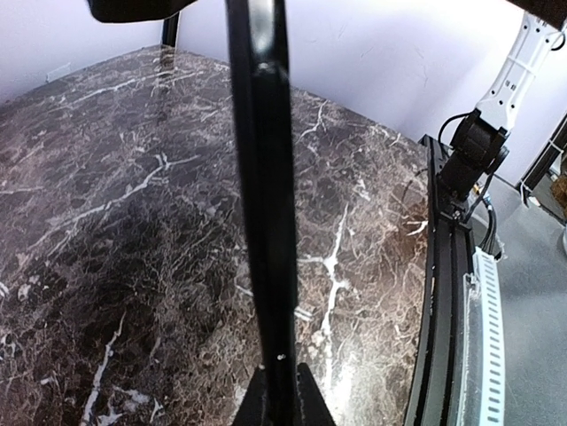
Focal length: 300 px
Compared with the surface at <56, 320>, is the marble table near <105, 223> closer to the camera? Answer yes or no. no
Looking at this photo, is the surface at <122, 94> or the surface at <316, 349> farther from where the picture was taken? the surface at <122, 94>
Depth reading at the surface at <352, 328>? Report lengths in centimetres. approximately 25.2 cm
